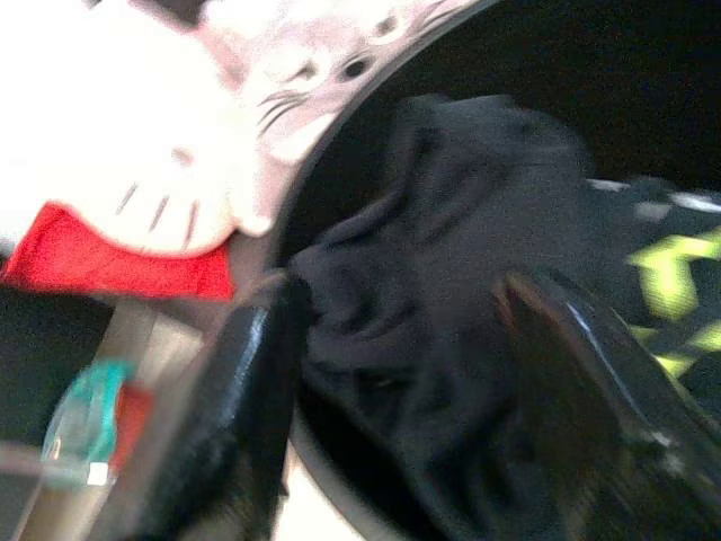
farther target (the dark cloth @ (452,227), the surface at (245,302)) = the dark cloth @ (452,227)
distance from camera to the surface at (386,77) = 28 centimetres
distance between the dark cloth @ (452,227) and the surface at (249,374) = 11 centimetres
